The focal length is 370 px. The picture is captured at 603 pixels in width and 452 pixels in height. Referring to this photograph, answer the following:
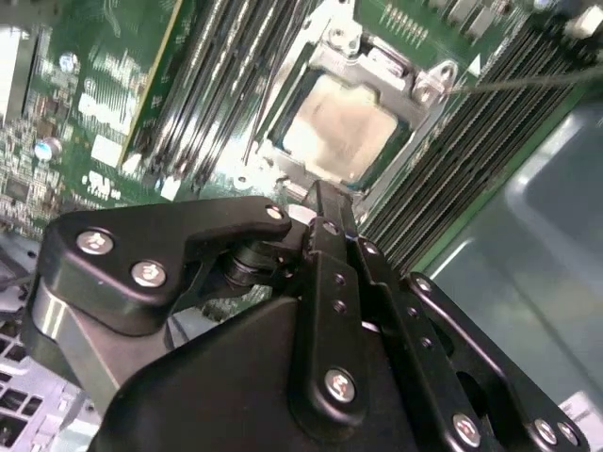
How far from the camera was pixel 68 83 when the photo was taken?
173mm

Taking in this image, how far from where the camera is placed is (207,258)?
4.01 inches

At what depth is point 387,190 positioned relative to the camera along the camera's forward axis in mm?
197

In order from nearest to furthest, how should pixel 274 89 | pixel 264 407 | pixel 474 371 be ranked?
pixel 264 407 → pixel 474 371 → pixel 274 89

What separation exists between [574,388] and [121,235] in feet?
0.49

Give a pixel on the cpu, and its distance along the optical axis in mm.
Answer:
[341,127], 175 mm

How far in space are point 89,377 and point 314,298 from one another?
0.05 metres

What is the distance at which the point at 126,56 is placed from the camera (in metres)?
0.17

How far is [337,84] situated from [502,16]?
2.99 inches

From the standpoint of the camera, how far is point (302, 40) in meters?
0.16

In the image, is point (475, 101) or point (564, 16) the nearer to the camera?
point (564, 16)

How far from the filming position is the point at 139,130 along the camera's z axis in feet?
0.52

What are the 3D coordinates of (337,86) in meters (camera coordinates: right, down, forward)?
(0.017, -0.061, 0.167)

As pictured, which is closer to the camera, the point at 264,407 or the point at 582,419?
the point at 264,407

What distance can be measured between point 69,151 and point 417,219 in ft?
0.61

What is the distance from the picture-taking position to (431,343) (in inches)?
3.53

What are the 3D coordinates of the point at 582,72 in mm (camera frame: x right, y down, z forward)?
(128, -68, 167)

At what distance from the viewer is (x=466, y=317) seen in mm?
115
